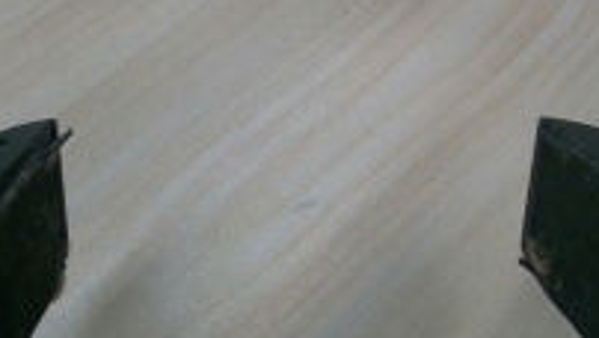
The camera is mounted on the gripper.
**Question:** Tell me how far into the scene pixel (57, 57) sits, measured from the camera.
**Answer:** about 14.0 centimeters

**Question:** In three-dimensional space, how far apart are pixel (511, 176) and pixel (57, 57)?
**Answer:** about 10.1 centimeters

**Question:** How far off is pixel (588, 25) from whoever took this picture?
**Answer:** about 15.5 centimeters

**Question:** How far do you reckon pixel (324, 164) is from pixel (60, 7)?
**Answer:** about 7.3 centimeters

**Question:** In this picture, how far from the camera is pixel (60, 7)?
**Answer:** about 14.6 centimeters

